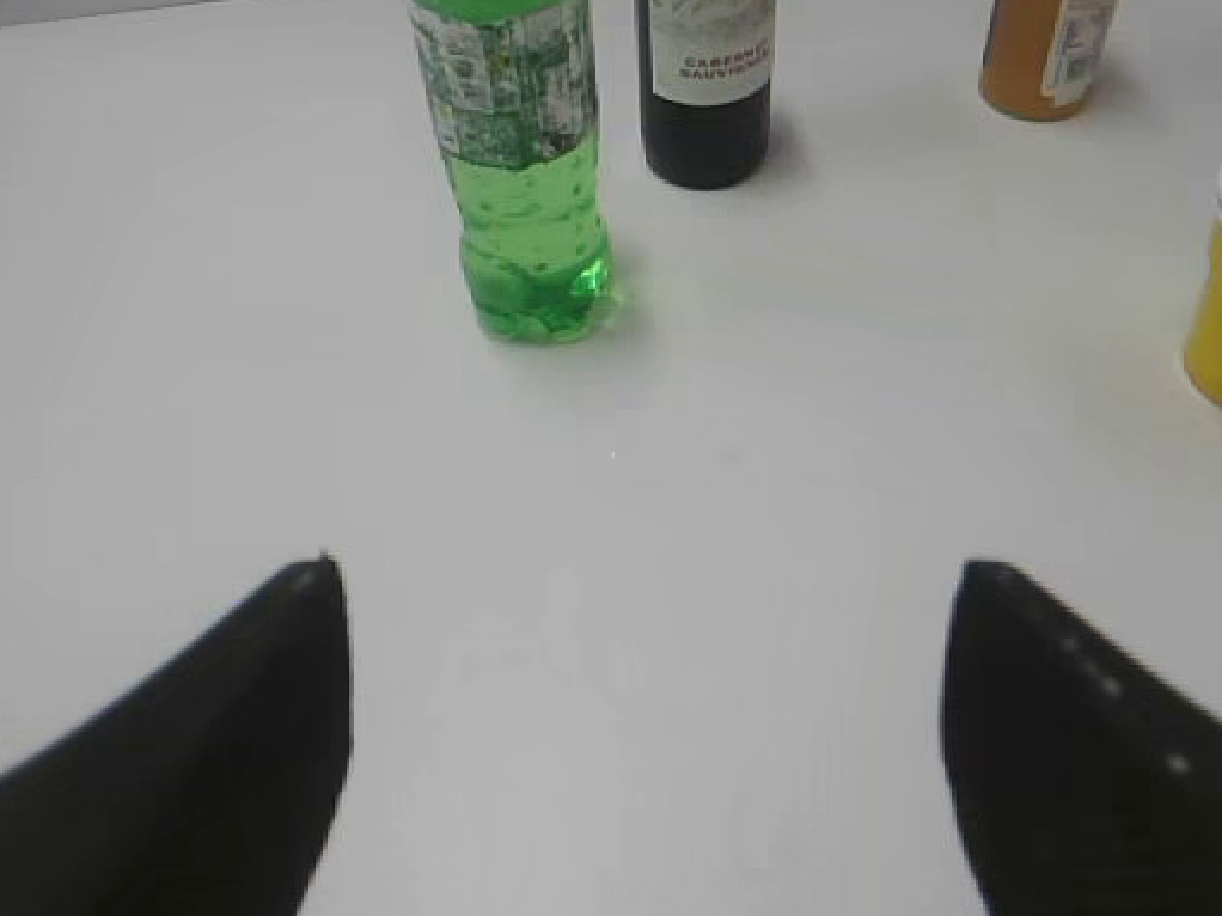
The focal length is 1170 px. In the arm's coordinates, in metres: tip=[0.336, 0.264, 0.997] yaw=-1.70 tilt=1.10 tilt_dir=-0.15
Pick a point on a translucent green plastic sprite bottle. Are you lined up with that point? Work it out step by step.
Translucent green plastic sprite bottle: pixel (500, 84)
Going straight down, the gripper lands: below the picture
Gap right in the picture ≈ -0.039 m
Gap up in the picture ≈ 0.269 m
Picture right, in the arm's axes = (cos(yaw), sin(yaw)) = (cos(-1.70), sin(-1.70)) = (-0.129, -0.992)
Picture up, in the arm's axes = (-sin(yaw), cos(yaw)) = (0.992, -0.129)
Move = gap right × picture right + gap up × picture up = -0.039 × (-0.129, -0.992) + 0.269 × (0.992, -0.129) = (0.272, 0.004) m
New position = tip + move = (0.336, 0.264) + (0.272, 0.004) = (0.608, 0.268) m
Length of the move = √(0.272² + 0.004²) = 0.272 m
Lined up (within 0.02 m)? 0.272 ≥ 0.02, so no
